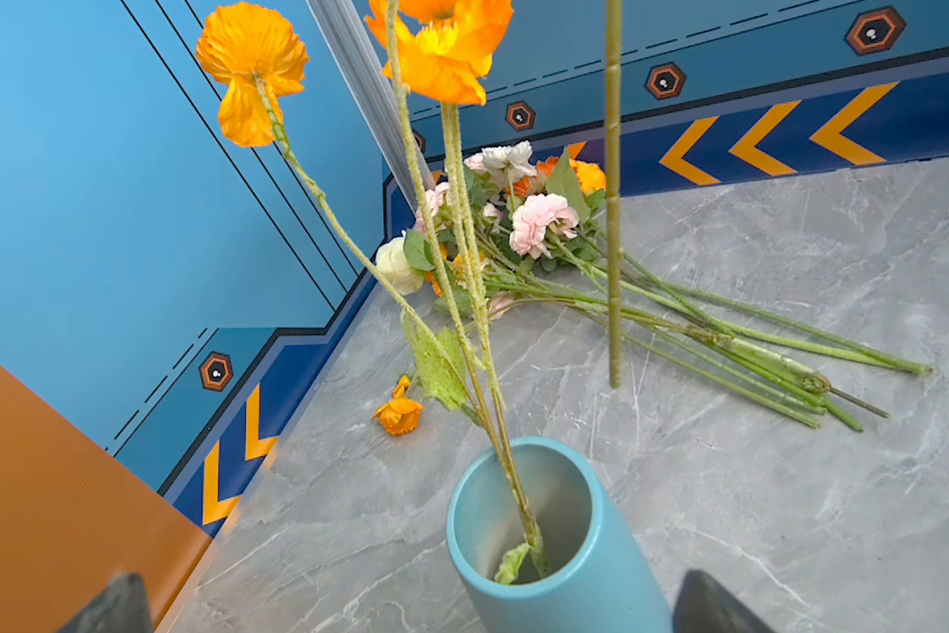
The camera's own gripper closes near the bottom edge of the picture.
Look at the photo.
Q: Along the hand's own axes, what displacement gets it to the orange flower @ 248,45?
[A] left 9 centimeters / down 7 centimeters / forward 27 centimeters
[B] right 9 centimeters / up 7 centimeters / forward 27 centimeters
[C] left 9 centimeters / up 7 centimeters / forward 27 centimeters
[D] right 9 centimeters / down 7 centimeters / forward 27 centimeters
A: [C] left 9 centimeters / up 7 centimeters / forward 27 centimeters
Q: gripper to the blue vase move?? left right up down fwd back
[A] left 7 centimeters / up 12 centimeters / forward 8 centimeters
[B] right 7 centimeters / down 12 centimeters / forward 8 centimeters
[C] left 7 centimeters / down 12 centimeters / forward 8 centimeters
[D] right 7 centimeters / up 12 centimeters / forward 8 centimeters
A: [B] right 7 centimeters / down 12 centimeters / forward 8 centimeters
